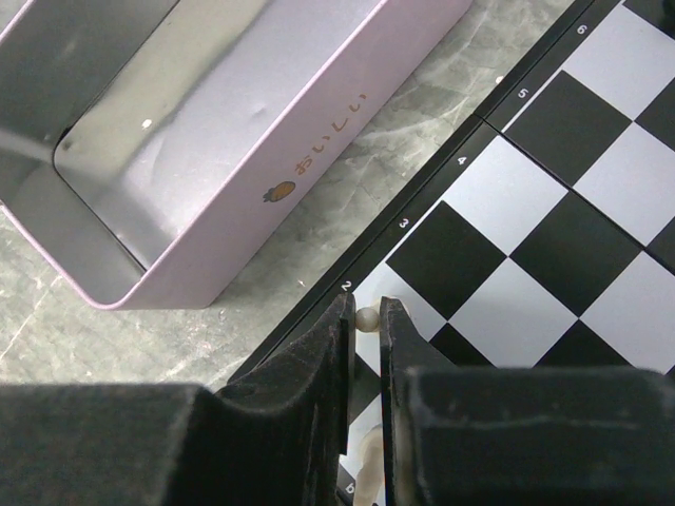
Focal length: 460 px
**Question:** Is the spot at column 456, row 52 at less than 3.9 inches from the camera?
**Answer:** no

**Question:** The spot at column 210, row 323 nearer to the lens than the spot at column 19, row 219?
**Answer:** no

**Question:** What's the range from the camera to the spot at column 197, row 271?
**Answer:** approx. 7.0 inches

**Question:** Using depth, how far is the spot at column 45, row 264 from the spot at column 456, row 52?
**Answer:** approx. 8.5 inches

